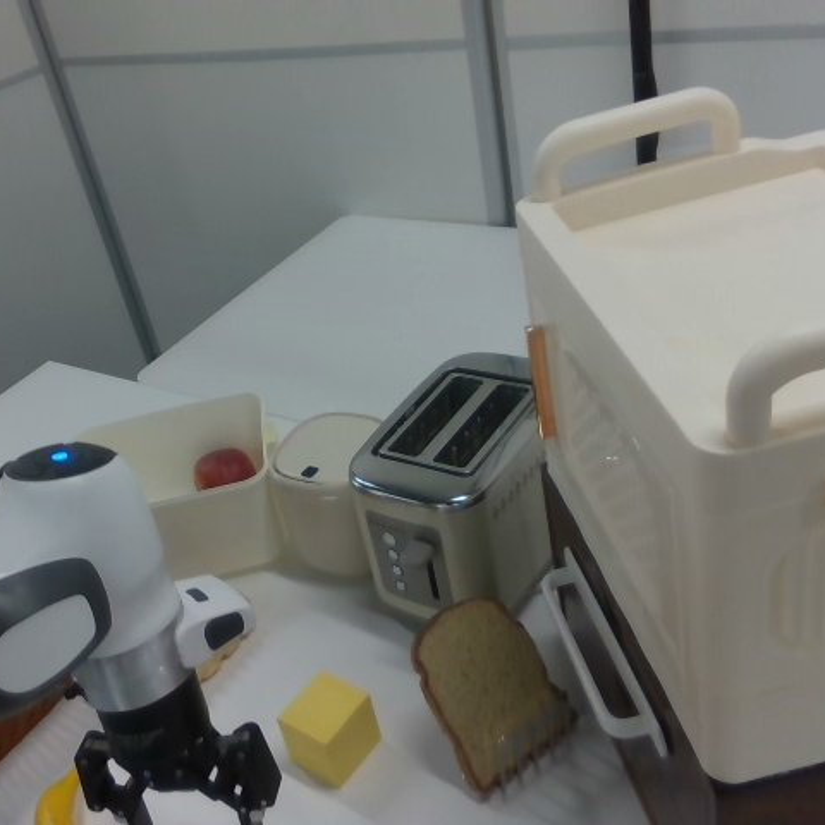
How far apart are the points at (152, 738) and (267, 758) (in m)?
0.098
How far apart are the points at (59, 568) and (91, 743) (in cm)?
22.0
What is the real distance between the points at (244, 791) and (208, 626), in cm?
14.8
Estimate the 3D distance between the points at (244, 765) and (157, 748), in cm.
6.8
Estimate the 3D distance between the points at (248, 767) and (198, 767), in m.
0.039
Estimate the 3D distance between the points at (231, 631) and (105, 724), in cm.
10.9
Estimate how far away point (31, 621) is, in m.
0.608
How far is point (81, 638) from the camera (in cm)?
63.5
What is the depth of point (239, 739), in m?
0.757
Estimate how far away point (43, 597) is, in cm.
61.7
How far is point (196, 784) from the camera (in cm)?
76.5
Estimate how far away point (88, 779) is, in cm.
79.0
